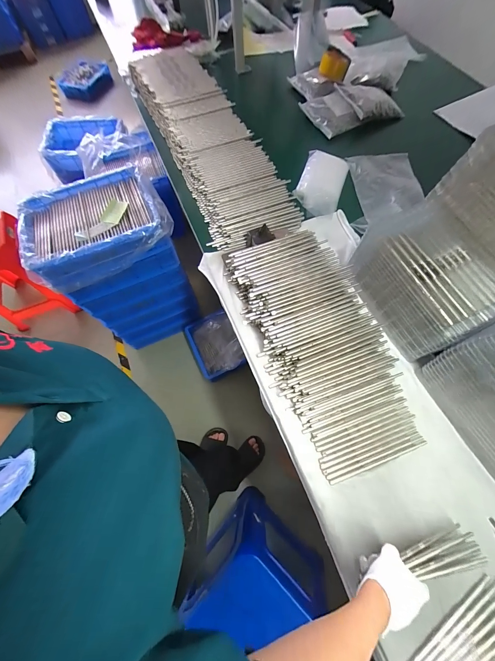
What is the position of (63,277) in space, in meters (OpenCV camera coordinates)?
(-0.560, -0.160, 0.805)

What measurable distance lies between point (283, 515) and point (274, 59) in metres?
1.938

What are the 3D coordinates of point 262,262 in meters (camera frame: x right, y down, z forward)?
(0.037, -0.162, 0.630)

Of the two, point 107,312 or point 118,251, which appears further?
point 107,312

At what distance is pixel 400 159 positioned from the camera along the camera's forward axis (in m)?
0.827

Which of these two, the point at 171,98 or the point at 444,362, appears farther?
the point at 171,98

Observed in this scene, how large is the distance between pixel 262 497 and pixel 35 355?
109.7 centimetres

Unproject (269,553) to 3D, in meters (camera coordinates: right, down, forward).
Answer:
(0.062, 0.613, 0.725)

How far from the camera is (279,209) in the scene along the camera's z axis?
0.726 meters

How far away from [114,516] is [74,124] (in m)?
2.028

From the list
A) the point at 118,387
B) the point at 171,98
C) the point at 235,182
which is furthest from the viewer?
the point at 171,98

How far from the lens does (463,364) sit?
1.533 ft

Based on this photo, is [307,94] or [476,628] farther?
[307,94]

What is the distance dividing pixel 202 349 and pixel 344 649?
108.1 cm

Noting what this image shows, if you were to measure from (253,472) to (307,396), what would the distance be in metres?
0.776

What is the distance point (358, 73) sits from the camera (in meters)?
0.960

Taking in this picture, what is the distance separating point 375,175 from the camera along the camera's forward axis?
0.814 m

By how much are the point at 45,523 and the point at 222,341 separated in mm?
1113

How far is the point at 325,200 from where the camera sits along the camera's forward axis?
809mm

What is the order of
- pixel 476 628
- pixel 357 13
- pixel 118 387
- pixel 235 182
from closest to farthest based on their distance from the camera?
pixel 118 387 < pixel 476 628 < pixel 235 182 < pixel 357 13

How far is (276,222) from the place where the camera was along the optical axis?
0.723 m

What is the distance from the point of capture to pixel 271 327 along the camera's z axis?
22.24 inches

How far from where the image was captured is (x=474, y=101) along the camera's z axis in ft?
2.879
